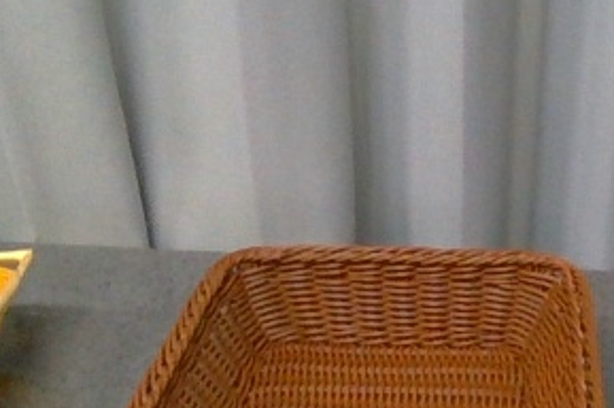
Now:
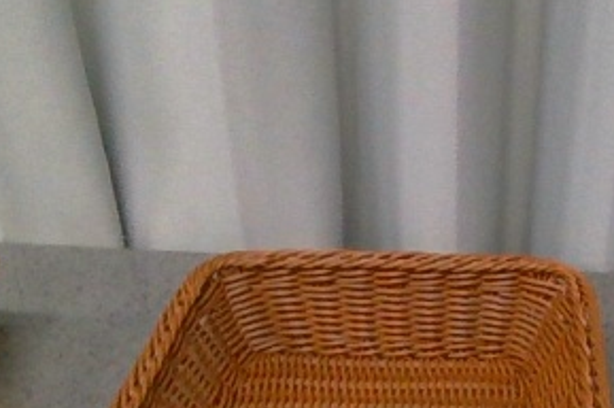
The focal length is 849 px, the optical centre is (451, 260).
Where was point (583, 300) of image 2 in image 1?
[577, 290]
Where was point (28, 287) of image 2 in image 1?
[60, 284]
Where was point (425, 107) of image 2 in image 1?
[432, 112]
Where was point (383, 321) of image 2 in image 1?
[391, 312]
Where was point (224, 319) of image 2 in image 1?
[242, 310]
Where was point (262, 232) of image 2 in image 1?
[278, 229]
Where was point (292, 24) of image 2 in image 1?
[308, 35]
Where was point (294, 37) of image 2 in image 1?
[310, 47]
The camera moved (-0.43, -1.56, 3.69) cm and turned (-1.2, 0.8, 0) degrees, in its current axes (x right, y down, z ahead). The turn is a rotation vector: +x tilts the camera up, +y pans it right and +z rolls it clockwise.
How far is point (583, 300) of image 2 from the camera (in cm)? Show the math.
In image 1: (577, 290)
Lens distortion: small
With the camera's turn undone = (577, 290) rotated by (1.2, -0.8, 0) degrees = (565, 272)
Disparity in y = 272 - 300 = -28 px
Pixels from centre = 272 - 260 = 12 px
Depth = (focal length · move down - pixels from centre · move ahead) / disparity = (849 · (-1.56) - 12 · 3.69) / (-28) = (-1324.44 - 44.28) / (-28) = -1368.72 / (-28) = 48.9 cm
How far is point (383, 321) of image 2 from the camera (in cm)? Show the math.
In image 1: (391, 312)
Lens distortion: small
With the camera's turn undone = (391, 312) rotated by (1.2, -0.8, 0) degrees = (379, 294)
Disparity in y = 294 - 321 = -27 px
Pixels from centre = 294 - 260 = 34 px
Depth = (focal length · move down - pixels from centre · move ahead) / disparity = (849 · (-1.56) - 34 · 3.69) / (-27) = (-1324.44 - 125.46) / (-27) = -1449.9 / (-27) = 53.7 cm
